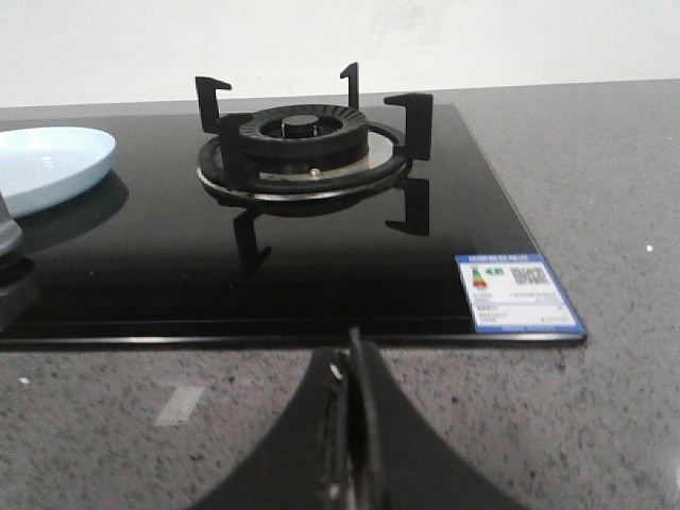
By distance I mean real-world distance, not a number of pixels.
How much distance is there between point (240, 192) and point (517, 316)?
0.715 ft

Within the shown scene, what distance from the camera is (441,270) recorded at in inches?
10.89

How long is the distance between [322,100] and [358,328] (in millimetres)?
489

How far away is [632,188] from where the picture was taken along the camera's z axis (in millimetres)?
377

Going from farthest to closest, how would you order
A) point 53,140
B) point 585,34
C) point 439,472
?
point 585,34
point 53,140
point 439,472

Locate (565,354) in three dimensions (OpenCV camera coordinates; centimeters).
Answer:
(9.9, 4.8, 22.7)

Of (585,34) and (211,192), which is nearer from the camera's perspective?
(211,192)

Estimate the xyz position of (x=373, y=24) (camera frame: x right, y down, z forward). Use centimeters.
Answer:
(4.6, -27.1, 65.4)

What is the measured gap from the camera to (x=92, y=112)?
26.23 inches

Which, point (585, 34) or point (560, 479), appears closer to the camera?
point (560, 479)

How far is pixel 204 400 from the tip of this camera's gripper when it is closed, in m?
0.116

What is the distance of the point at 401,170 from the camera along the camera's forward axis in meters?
0.407

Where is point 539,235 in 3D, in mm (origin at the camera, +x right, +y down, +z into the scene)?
(124, -5, 322)

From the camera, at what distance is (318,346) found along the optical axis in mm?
235

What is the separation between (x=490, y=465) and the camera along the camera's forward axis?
0.180 metres

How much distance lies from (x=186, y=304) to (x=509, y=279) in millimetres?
162

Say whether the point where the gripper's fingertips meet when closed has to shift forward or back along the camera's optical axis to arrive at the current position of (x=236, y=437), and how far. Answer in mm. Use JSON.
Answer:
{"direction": "forward", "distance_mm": 79}

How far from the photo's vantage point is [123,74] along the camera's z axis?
2.266 feet

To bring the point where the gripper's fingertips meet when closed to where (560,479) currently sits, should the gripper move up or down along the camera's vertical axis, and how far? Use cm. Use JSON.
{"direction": "down", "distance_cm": 4.6}

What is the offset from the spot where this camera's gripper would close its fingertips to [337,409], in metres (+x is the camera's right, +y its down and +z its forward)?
(-0.003, -0.005, -0.031)

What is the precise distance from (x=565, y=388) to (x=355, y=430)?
14.8cm

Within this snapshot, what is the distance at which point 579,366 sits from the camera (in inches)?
8.69

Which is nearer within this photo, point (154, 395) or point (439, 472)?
point (439, 472)

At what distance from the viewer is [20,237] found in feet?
1.014

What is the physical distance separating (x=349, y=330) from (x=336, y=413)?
152mm

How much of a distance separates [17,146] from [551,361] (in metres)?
0.482

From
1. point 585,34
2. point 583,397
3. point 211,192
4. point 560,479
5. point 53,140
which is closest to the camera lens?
point 560,479
